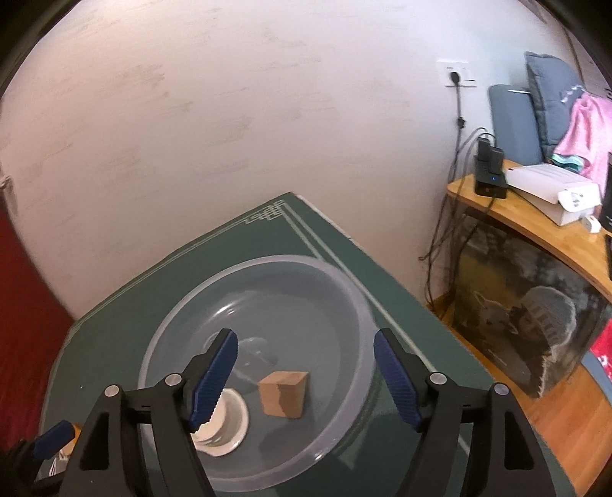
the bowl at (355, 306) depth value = 163mm
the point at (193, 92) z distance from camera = 325mm
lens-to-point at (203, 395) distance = 67mm
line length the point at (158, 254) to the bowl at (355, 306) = 494mm
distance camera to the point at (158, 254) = 470mm
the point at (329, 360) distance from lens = 170mm
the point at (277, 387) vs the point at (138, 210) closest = the point at (277, 387)
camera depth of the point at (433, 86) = 417mm
